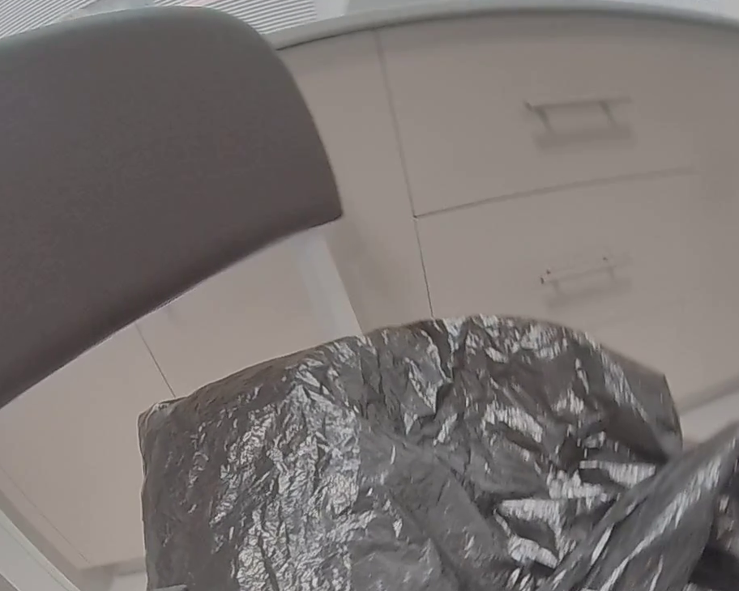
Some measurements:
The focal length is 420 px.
Compared with the surface at (560, 401), is the surface at (420, 345) closer to the camera?
Nope.
Compared with the surface at (655, 146), is the surface at (191, 104) closer to the camera?
Yep.
Compared with the surface at (299, 396), is the surface at (537, 306) closer to the camera?
Nope.
Give me the range from the camera to the surface at (74, 446).
54.8 cm.
